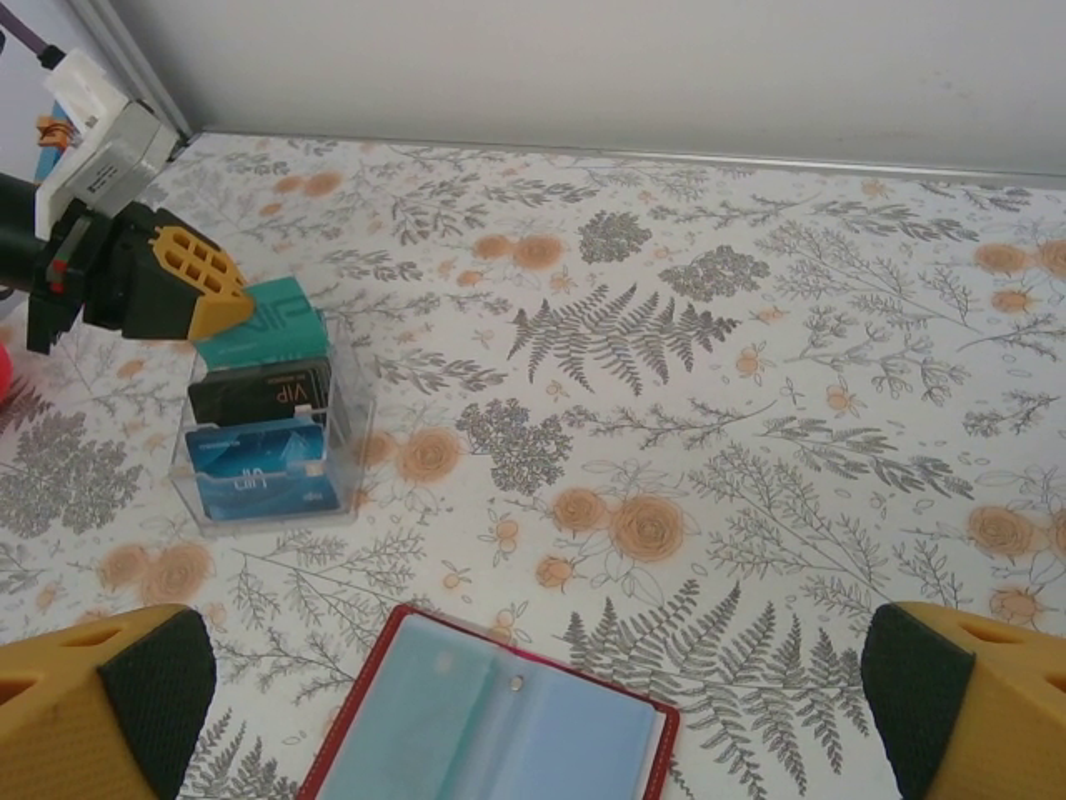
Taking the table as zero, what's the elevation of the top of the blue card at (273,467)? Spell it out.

Five centimetres

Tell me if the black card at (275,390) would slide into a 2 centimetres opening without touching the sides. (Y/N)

N

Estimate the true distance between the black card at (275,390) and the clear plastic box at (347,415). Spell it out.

Five centimetres

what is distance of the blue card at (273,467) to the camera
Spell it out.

Forty centimetres

